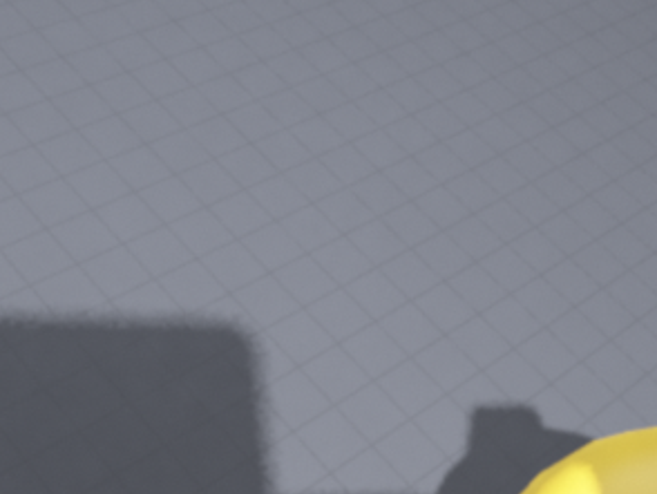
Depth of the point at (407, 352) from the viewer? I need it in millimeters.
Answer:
202 mm.
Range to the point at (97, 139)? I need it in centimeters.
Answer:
22.1 cm.
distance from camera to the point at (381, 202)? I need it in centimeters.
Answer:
22.9 cm.
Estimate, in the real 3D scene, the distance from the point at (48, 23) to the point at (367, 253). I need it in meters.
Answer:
0.089 m.
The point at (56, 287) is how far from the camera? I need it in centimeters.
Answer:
19.3 cm.
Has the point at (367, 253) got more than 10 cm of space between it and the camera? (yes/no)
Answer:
Yes.
